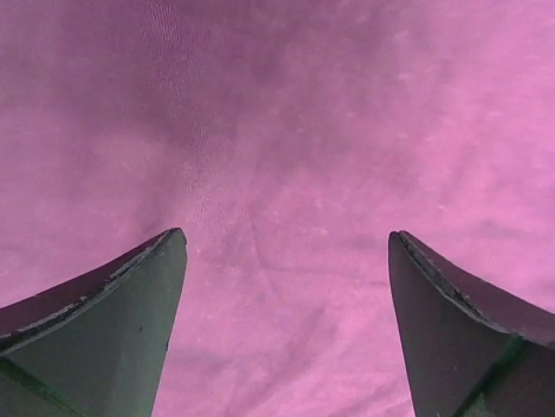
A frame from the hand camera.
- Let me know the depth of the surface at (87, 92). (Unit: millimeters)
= 150
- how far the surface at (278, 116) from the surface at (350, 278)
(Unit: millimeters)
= 118
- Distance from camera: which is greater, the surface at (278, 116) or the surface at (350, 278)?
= surface at (350, 278)
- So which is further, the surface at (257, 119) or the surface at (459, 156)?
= surface at (459, 156)
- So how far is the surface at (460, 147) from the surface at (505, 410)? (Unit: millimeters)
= 150
